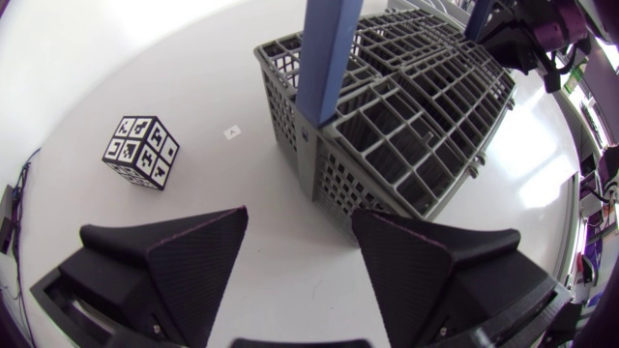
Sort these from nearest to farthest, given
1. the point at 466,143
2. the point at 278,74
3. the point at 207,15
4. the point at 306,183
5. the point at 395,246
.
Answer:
1. the point at 395,246
2. the point at 466,143
3. the point at 278,74
4. the point at 306,183
5. the point at 207,15

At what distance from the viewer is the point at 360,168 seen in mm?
100

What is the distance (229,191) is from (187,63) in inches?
10.52

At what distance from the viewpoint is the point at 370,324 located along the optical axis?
0.147 meters

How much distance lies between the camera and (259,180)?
21.8 cm

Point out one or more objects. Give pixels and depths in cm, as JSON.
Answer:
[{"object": "marker-patterned cube", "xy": [141, 152], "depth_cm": 17.2}]

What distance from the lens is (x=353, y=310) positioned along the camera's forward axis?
0.508 ft

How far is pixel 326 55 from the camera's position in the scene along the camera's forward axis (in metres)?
0.076

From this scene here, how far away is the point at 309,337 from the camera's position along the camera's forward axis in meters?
0.143

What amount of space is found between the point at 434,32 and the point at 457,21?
494 mm

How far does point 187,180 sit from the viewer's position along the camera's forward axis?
0.219m

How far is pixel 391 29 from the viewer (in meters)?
0.154

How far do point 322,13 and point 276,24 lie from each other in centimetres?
38.7

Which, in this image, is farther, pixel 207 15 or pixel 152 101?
pixel 207 15

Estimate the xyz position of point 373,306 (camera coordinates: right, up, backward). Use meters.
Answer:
(0.066, -0.134, -0.155)

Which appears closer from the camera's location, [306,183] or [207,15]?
[306,183]

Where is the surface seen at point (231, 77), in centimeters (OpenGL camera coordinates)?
(-10.1, 11.8, -29.8)

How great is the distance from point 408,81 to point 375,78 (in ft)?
0.076
